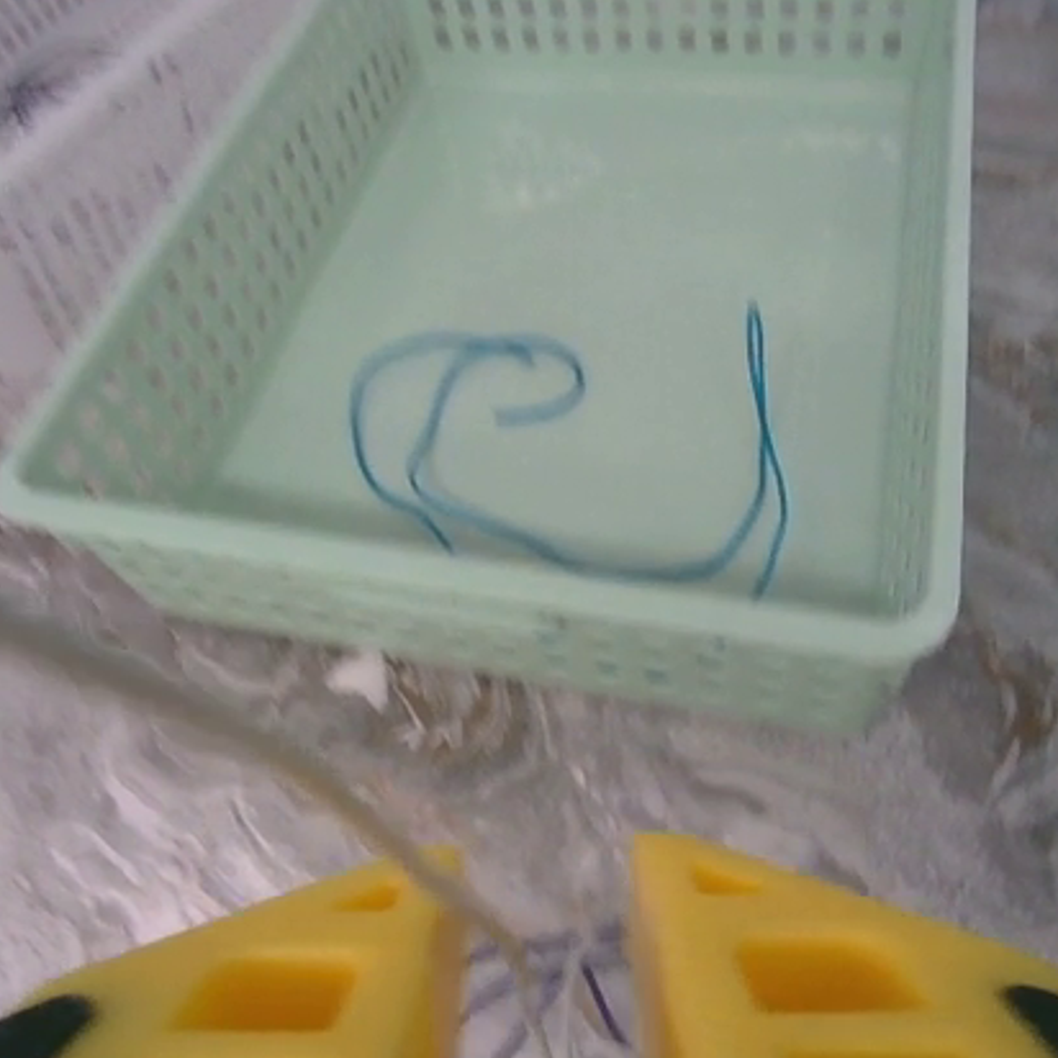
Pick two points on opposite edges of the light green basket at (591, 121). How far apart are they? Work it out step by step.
Real span ≈ 25.1 cm
Edge pixels: (121, 294), (965, 313)
Apparent span = √((965 - 121)² + (313 - 294)²) = 844 px
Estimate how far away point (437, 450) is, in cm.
36.4
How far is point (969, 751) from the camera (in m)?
0.28
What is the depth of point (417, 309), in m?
0.41
